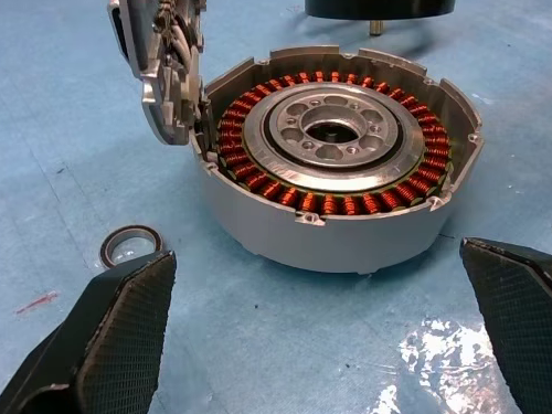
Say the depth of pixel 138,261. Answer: Close to 3.7 inches.
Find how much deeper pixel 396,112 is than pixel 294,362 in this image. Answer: That's about 1.2 inches.
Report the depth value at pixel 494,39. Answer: It's about 10.4 inches away.
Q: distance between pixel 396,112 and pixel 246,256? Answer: Straight line: 2.9 inches.
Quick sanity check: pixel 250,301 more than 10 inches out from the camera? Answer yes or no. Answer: no
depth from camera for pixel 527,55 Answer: Pixel 527,55 sits about 9.8 inches away.
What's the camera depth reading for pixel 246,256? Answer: Around 5.8 inches.
